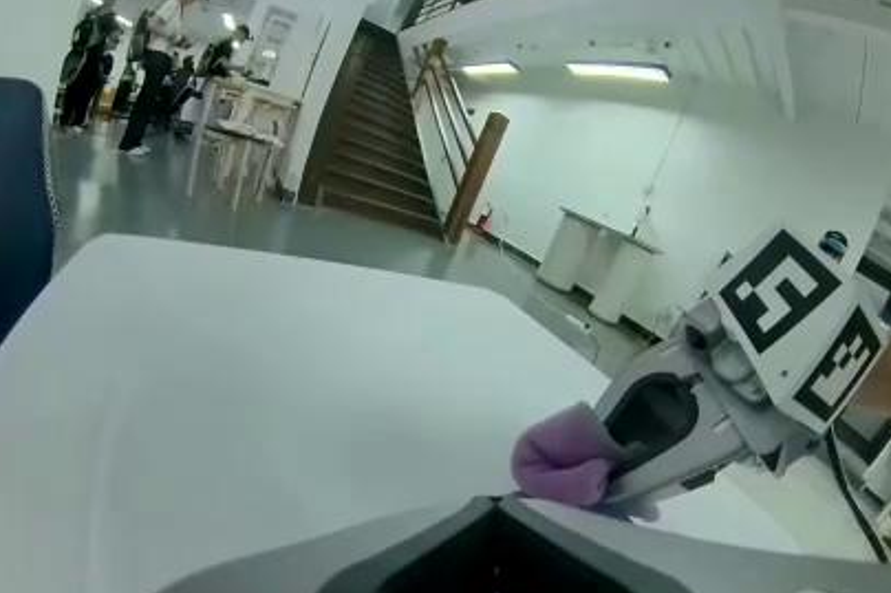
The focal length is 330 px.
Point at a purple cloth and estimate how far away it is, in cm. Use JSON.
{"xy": [563, 459], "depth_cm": 19.1}
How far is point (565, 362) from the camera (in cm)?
47.0
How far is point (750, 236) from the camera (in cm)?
221.5
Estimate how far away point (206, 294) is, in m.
0.247
